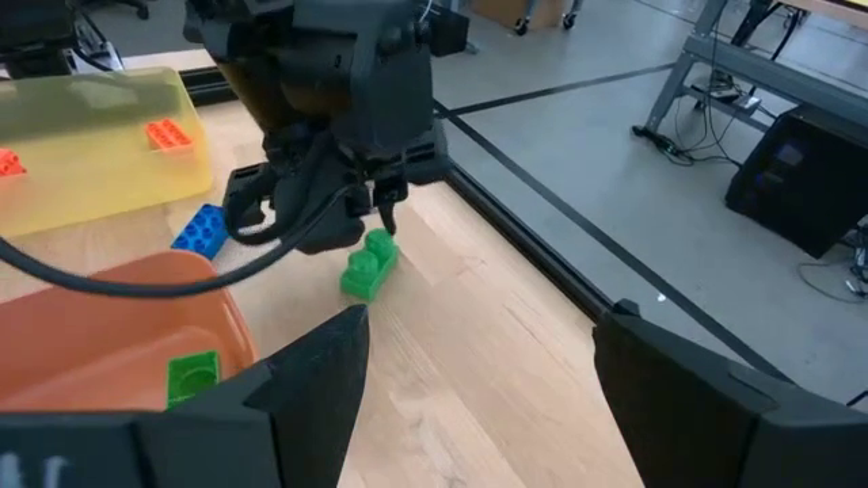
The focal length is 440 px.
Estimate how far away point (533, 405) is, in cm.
35.0
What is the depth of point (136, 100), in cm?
52.1
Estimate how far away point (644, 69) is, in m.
3.281
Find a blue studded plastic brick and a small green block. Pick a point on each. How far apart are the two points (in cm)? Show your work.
Blue studded plastic brick: at (204, 236), depth ≈ 40.5 cm
Small green block: at (372, 262), depth ≈ 38.6 cm
Gap in the image plane ≈ 16.0 cm
Depth gap = 40.5 − 38.6 = 1.9 cm
Distance = √(gap in the image plane² + depth gap²) = √(16.0² + 1.9²) = 16.1 cm
